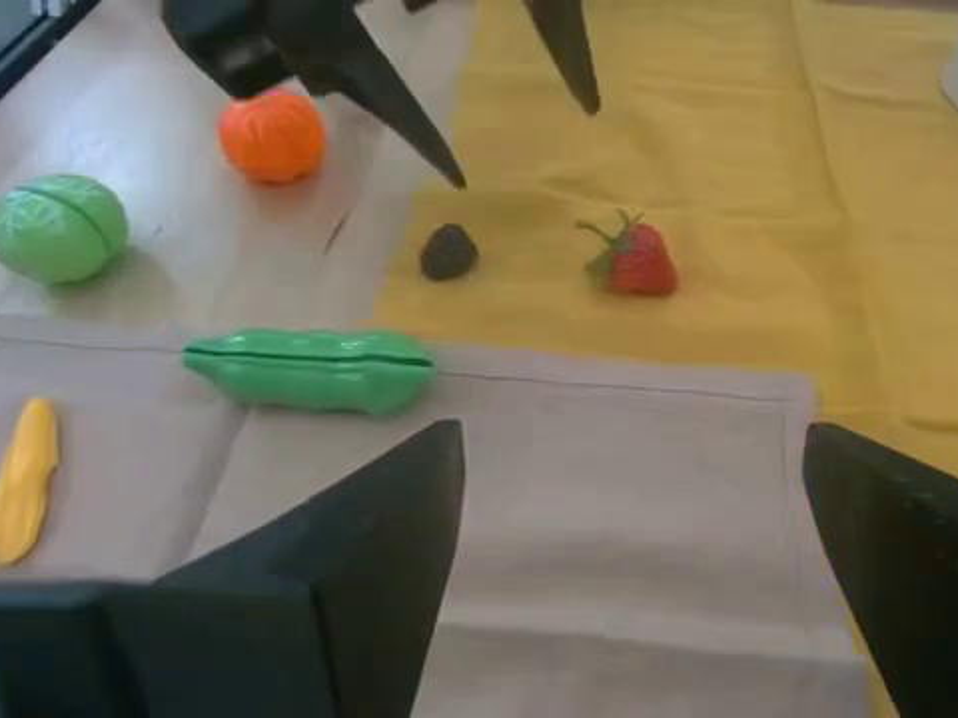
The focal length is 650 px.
**Question:** Forward gap along the gripper's axis between gripper tips and the strawberry at [635, 258]?
1. 32.0 cm
2. 11.1 cm
3. 18.8 cm
**Answer:** 3.

**Question:** is it lined up with the strawberry at [635, 258] within 1 cm or not
1. No
2. Yes
**Answer:** 1.

